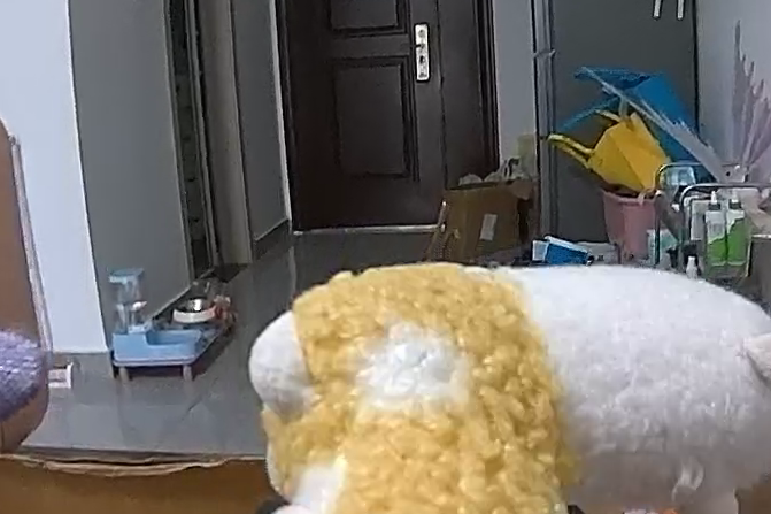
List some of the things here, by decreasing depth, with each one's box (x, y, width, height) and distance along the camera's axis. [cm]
- cardboard box: [426, 179, 109, 85], 414.7 cm
- yellow umbrella: [549, 113, 120, 79], 240.0 cm

